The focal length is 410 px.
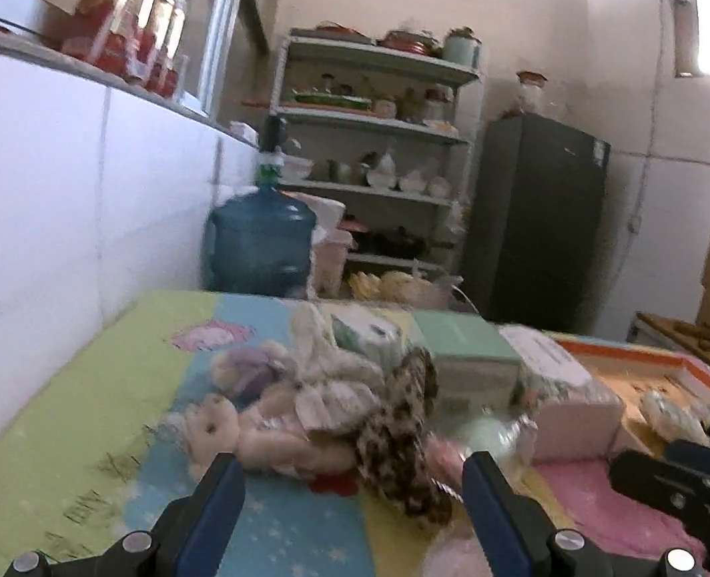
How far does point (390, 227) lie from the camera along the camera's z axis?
228.1 centimetres

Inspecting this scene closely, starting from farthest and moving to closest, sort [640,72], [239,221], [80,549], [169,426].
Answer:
[640,72] > [239,221] > [169,426] > [80,549]

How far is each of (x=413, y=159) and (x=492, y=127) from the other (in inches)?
19.66

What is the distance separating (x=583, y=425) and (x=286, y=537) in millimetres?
210

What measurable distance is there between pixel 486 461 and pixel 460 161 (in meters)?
2.129

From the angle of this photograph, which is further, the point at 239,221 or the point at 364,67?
the point at 364,67

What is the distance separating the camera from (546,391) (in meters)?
0.244

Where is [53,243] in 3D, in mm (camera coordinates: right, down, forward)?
(-261, -50, 287)

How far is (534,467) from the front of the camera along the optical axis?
247mm

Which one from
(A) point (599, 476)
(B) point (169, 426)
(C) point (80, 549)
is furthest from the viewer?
(A) point (599, 476)

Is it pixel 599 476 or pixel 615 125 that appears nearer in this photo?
pixel 599 476

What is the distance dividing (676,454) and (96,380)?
40.7 centimetres

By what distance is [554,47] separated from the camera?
216.1cm

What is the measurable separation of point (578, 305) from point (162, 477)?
7.673 feet

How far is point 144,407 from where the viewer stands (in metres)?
0.257

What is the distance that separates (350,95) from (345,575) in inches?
90.77

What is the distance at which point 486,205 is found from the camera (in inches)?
84.13

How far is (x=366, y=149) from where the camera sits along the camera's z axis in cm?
218.4

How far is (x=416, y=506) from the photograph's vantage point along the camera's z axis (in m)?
0.174

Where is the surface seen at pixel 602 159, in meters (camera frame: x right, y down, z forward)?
(1.268, -0.725, 1.787)

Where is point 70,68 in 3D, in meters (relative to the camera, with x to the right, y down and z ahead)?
(-0.243, -0.205, 0.256)

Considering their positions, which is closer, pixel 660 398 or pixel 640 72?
pixel 660 398

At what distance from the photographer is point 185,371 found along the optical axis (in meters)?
0.317
